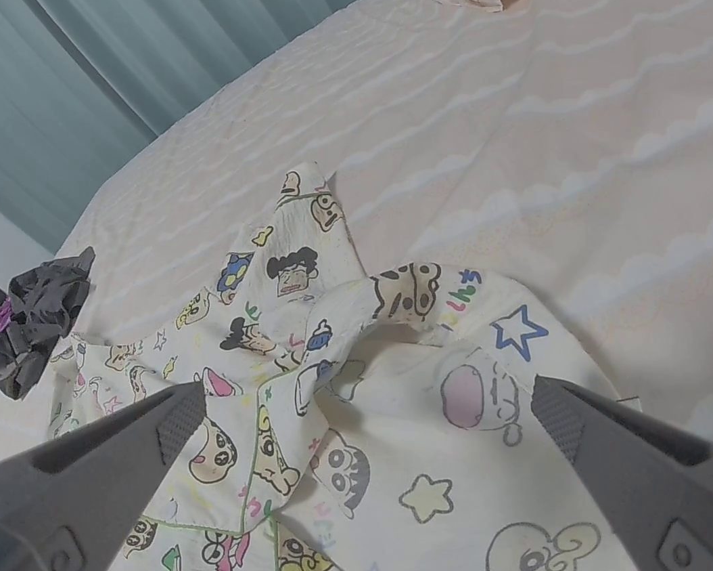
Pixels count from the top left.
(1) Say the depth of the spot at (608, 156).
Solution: Roughly 18.5 centimetres
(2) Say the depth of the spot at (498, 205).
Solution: Roughly 20.7 centimetres
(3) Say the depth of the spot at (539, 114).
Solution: Roughly 22.6 centimetres
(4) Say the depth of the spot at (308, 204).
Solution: Roughly 30.2 centimetres
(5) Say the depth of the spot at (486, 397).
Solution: Roughly 14.5 centimetres
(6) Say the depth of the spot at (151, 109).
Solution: Roughly 136.5 centimetres
